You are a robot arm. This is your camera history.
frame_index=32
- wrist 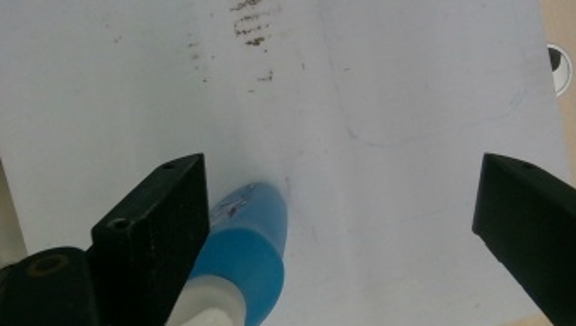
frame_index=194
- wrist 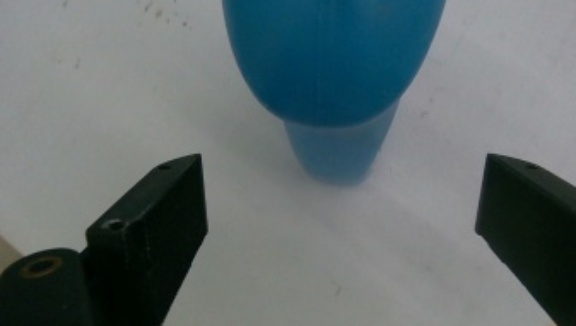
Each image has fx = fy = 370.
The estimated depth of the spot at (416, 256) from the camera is 21 centimetres.
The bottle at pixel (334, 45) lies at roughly 7 centimetres from the camera.
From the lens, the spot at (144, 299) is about 7 centimetres away.
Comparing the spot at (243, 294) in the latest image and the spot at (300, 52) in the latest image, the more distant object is the spot at (243, 294) in the latest image.
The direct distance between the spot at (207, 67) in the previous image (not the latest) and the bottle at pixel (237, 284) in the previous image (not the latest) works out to 22 centimetres.
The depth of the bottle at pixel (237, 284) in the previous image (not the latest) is 16 centimetres.
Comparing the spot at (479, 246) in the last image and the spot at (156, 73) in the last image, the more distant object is the spot at (156, 73) in the last image.
